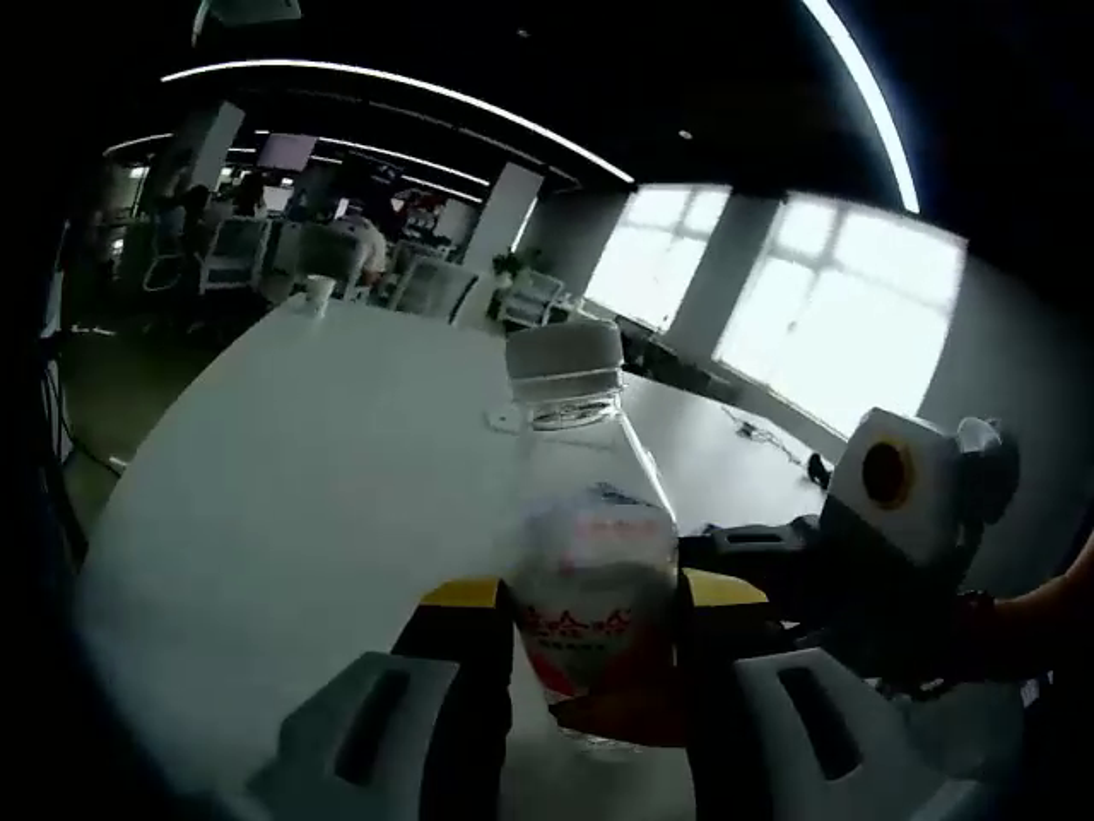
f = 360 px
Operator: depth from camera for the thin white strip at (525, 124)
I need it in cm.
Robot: I'd say 297.0 centimetres.
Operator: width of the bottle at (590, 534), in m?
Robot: I'd put it at 0.041 metres.
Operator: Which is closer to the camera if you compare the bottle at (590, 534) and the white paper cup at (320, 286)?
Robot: The bottle, I think.
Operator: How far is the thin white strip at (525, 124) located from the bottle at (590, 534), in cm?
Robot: I'd say 444.5 centimetres.
